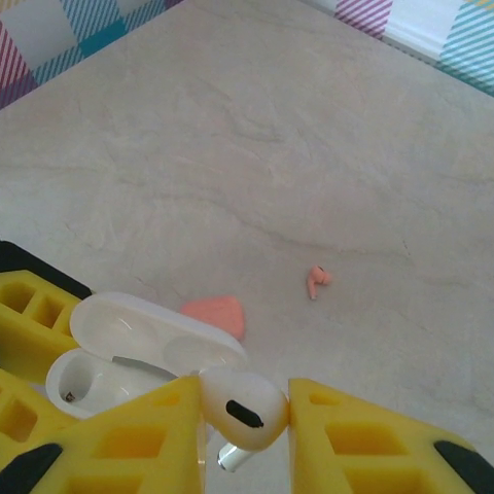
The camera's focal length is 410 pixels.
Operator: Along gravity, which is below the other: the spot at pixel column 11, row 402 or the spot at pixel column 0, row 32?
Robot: the spot at pixel column 0, row 32
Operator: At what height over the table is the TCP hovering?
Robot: 27.5 cm
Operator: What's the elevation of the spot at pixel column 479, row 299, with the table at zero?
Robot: 0.0 cm
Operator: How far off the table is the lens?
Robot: 37.3 cm
